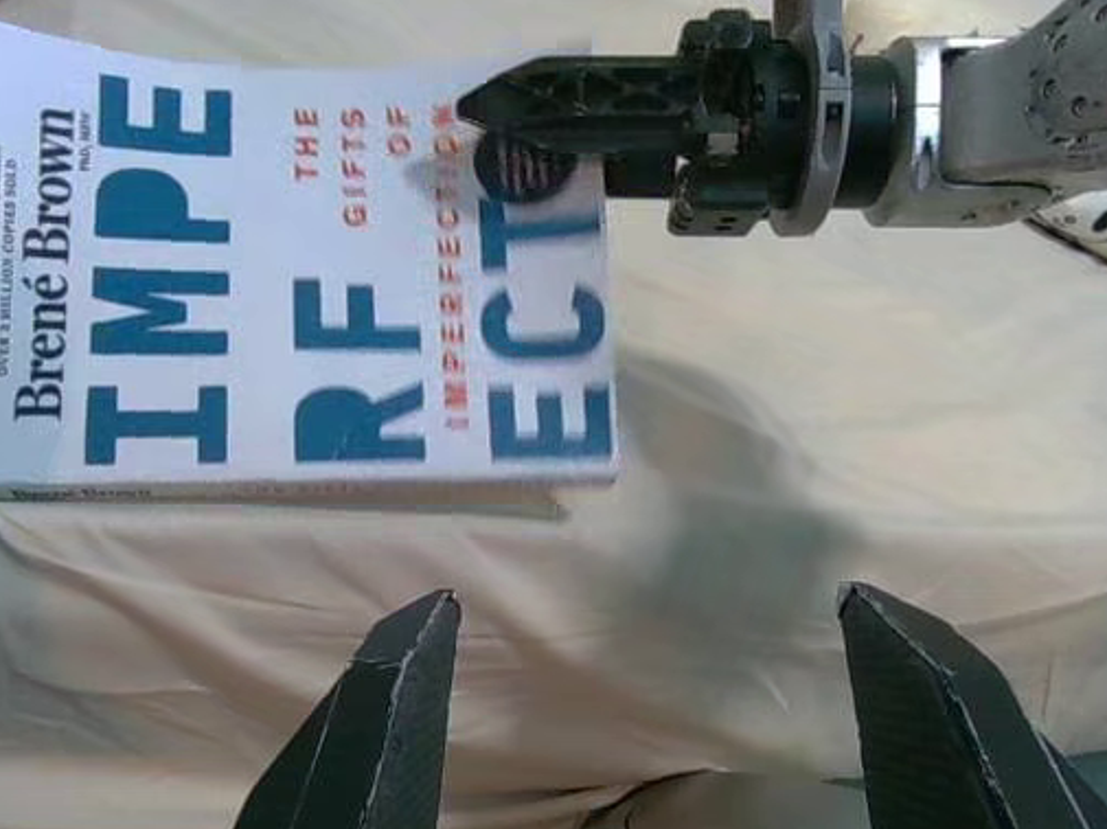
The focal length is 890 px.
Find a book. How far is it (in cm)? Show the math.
Pixel: (246, 279)
Edges: (283, 493), (301, 72)
Size in the image = √((301 - 283)² + (493 - 72)²) = 421 px
Actual size ≈ 13.8 cm
Distance = focal length · actual size / size in the image = 890 · 13.8 / 421 = 29.2 cm
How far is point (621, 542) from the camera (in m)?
0.316
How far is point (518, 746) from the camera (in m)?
0.333
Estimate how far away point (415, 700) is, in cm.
9.1
